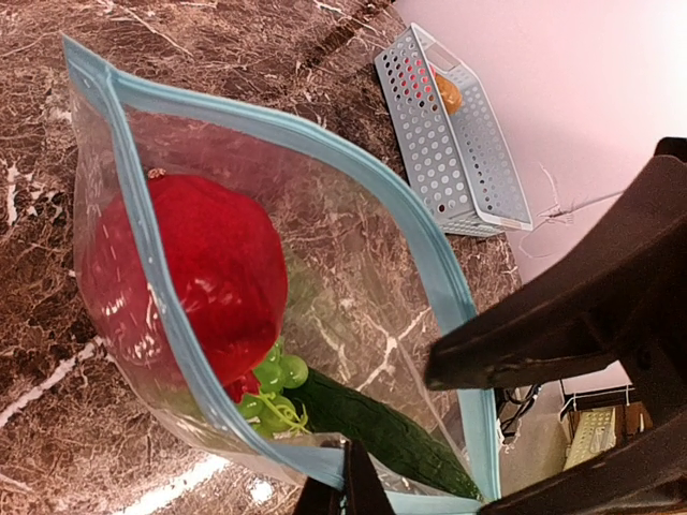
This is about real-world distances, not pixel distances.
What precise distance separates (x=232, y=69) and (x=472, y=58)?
560 millimetres

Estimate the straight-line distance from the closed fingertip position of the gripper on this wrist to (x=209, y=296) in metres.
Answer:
0.057

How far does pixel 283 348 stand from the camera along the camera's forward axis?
26.6cm

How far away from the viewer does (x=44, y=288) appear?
0.165m

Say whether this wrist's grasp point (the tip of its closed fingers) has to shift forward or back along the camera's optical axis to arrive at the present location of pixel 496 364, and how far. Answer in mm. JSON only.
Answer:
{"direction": "back", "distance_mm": 20}

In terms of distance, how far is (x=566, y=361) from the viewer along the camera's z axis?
0.081 metres

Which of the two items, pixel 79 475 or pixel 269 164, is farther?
pixel 269 164

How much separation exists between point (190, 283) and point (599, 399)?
2.828 feet

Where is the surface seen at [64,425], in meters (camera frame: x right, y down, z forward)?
(-0.149, 0.092, 0.152)

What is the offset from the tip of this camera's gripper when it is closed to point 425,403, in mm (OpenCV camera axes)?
(92, 97, 262)

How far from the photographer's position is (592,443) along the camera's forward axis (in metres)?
0.559

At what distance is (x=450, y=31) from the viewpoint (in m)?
0.653

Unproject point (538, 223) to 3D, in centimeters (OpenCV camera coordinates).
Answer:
(40.6, -7.0, 65.3)

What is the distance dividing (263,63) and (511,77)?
524 millimetres

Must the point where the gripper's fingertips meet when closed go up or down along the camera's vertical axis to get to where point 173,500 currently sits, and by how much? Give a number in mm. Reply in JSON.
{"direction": "down", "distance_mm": 94}

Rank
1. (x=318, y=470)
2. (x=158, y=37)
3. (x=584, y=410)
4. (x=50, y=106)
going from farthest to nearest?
1. (x=584, y=410)
2. (x=158, y=37)
3. (x=50, y=106)
4. (x=318, y=470)

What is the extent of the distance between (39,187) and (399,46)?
453 mm

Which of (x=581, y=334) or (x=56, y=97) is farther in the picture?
(x=56, y=97)

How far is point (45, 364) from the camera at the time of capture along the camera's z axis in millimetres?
155

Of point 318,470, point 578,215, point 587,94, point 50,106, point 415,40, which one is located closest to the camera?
point 318,470

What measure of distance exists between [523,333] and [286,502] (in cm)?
23.9

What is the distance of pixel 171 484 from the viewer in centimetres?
18.0

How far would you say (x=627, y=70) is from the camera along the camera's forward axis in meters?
0.449

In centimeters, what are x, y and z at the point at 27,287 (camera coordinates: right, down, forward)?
(-17.4, 1.6, 15.8)

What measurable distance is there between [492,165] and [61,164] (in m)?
0.569

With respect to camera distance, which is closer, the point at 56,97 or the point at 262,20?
the point at 56,97

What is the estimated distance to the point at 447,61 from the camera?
0.511m
